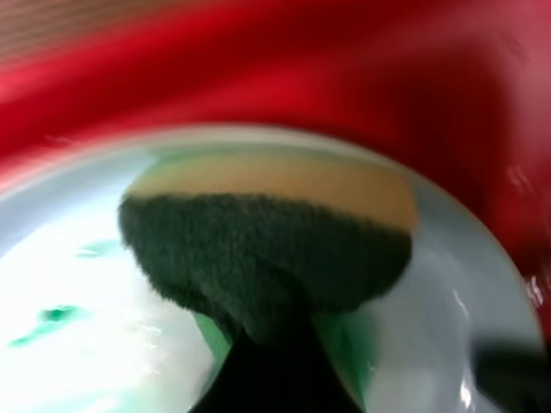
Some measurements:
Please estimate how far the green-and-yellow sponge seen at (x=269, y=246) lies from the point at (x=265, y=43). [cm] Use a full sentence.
The direct distance between the green-and-yellow sponge seen at (x=269, y=246) and the point at (x=265, y=43) works out to 4.9 centimetres.
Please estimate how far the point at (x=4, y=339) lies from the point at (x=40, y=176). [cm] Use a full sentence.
The direct distance between the point at (x=4, y=339) and the point at (x=40, y=176) works out to 4.6 centimetres.
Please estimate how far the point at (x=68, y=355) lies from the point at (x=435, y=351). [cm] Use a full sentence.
The direct distance between the point at (x=68, y=355) and the point at (x=435, y=351) works out to 11.0 centimetres.
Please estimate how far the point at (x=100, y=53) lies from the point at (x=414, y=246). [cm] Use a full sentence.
The direct distance between the point at (x=100, y=53) and the point at (x=414, y=246) works out to 9.4 centimetres.
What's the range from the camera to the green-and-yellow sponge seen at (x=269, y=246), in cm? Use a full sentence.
The green-and-yellow sponge seen at (x=269, y=246) is at a depth of 9.5 centimetres.
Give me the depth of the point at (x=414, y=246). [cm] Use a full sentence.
From where the picture was taken, the point at (x=414, y=246) is about 10.6 centimetres away.
